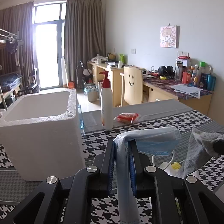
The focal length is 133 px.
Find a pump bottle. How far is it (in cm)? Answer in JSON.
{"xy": [106, 105], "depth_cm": 42.2}
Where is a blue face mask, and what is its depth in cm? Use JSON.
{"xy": [147, 142], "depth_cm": 12.6}
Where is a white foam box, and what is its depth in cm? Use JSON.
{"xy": [40, 127], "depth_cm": 18.8}
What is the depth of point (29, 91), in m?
2.559
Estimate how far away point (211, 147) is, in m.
0.141
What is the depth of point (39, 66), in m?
3.090
